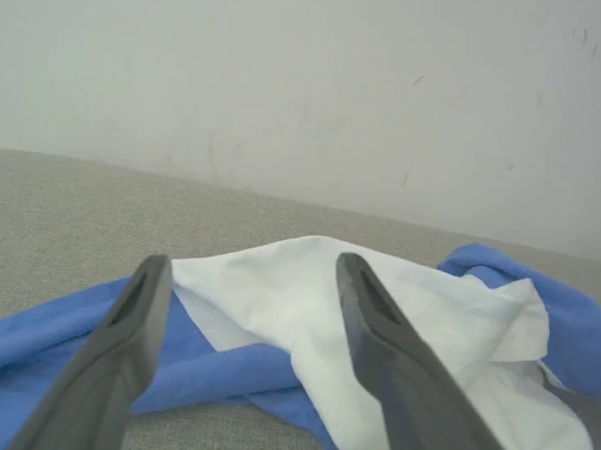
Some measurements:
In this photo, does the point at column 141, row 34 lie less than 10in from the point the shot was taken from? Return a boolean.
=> False
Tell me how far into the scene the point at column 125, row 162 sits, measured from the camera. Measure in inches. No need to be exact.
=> 23in
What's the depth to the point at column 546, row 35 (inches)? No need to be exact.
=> 19in
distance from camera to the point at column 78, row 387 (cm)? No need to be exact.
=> 7cm
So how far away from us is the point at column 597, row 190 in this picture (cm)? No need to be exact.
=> 59cm
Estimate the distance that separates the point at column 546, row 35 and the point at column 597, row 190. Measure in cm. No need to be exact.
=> 24cm
